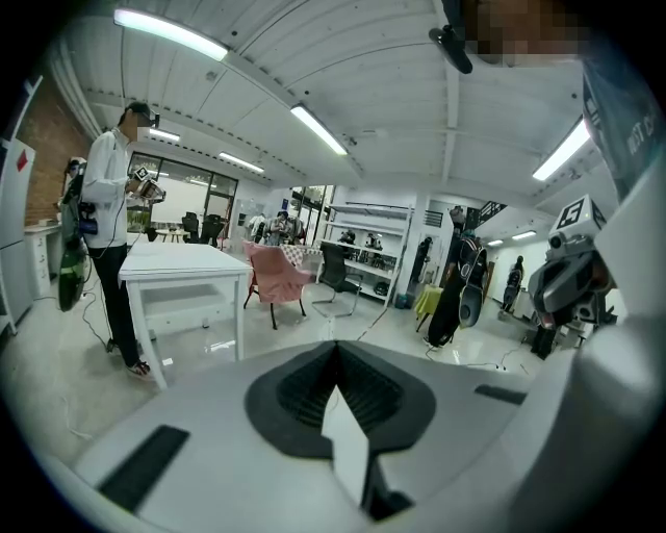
Does the spot at [283, 206] lie beyond 10 feet of the camera?
[A] Yes
[B] No
Answer: A
Please tell me the depth of the spot at [333, 154] as seen from the camera.
[A] 8.4 feet
[B] 19.7 feet
[C] 12.8 feet
Answer: A
From this vantage point, how far off is the spot at [392, 152]?
[A] 4.7 feet
[B] 7.1 feet
Answer: B
